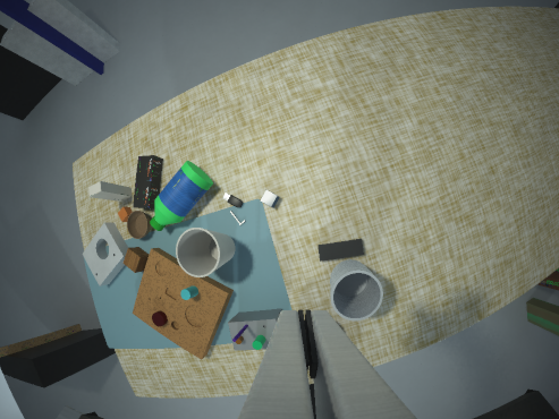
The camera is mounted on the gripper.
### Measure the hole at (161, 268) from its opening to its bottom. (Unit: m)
0.003

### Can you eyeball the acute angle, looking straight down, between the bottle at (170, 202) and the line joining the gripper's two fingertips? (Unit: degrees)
48

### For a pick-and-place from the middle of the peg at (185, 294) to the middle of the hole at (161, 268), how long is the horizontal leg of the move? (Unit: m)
0.082

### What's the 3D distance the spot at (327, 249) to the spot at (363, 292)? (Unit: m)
0.099

